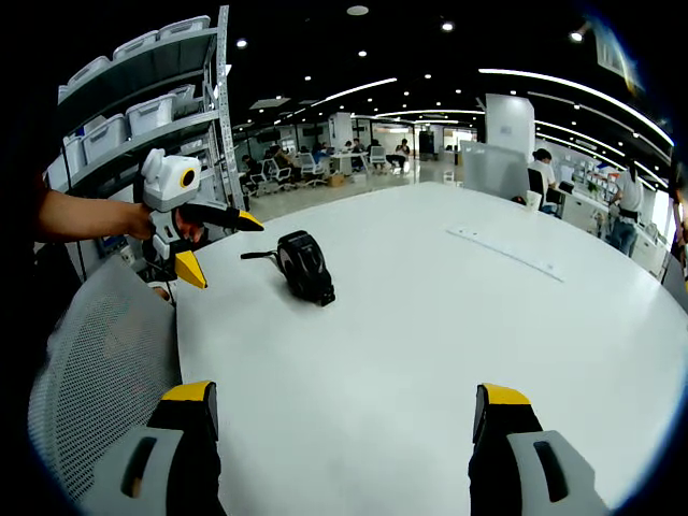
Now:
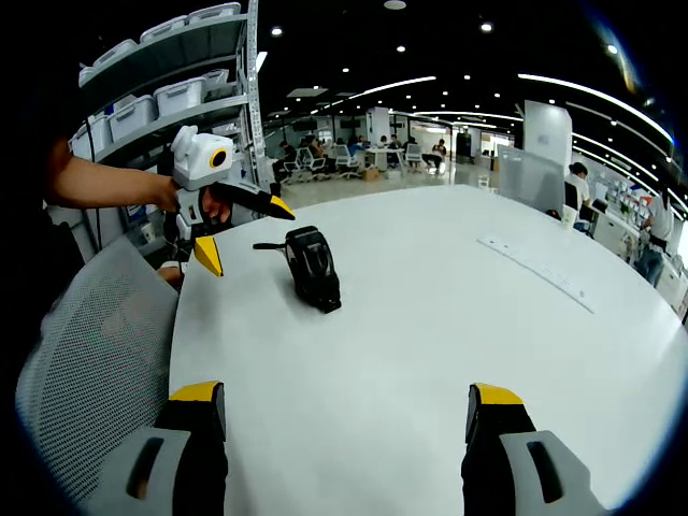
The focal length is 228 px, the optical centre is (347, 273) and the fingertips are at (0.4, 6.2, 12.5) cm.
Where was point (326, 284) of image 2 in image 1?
[320, 280]
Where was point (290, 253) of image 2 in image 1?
[284, 256]
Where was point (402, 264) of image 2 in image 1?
[383, 259]
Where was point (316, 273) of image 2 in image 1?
[311, 271]
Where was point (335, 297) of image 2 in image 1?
[329, 291]
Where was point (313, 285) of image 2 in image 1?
[309, 281]
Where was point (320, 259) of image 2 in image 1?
[314, 258]
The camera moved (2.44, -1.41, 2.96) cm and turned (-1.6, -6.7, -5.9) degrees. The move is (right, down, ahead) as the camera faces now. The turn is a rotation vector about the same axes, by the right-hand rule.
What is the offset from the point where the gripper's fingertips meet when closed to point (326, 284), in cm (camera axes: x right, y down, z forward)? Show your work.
Same point in image 1: (320, 280)
Lens distortion: small
Without the rotation = (320, 280) rotated by (1.6, 6.7, 5.9) degrees = (347, 272)
Disparity in x = 347 - 326 = 21 px
Pixels from centre = 347 - 347 = 0 px
Depth = (focal length · move right - pixels from centre · move ahead) / disparity = (228 · 2.44 - 0 · 2.96) / 21 = (556.32 - 0) / 21 = 556.32 / 21 = 26.5 cm
Right of the camera = (x - centre x) · depth / focal length = (326 - 347) · 26.5 / 228 = -2.4 cm
Down from the camera = (y - centre y) · depth / focal length = (284 - 273) · 26.5 / 228 = 1.3 cm
From the fingertips = (right, down, depth) - fingertips = (-2.4, 1.3, 26.5) - (0.4, 6.2, 12.5) = (-2.8, -4.9, 14.0) cm
If I closed now, would that point be between the fingertips? no
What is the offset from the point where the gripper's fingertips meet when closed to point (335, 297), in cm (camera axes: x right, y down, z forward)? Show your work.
Same point in image 1: (329, 291)
Lens distortion: small
Without the rotation = (329, 291) rotated by (1.6, 6.7, 5.9) degrees = (354, 284)
Disparity in x = 354 - 335 = 19 px
Pixels from centre = 354 - 347 = 7 px
Depth = (focal length · move right - pixels from centre · move ahead) / disparity = (228 · 2.44 - 7 · 2.96) / 19 = (556.32 - 20.72) / 19 = 535.6 / 19 = 28.2 cm
Right of the camera = (x - centre x) · depth / focal length = (335 - 347) · 28.2 / 228 = -1.5 cm
Down from the camera = (y - centre y) · depth / focal length = (297 - 273) · 28.2 / 228 = 3.0 cm
From the fingertips = (right, down, depth) - fingertips = (-1.5, 3.0, 28.2) - (0.4, 6.2, 12.5) = (-1.9, -3.2, 15.7) cm
If I closed now, would that point be between the fingertips? no
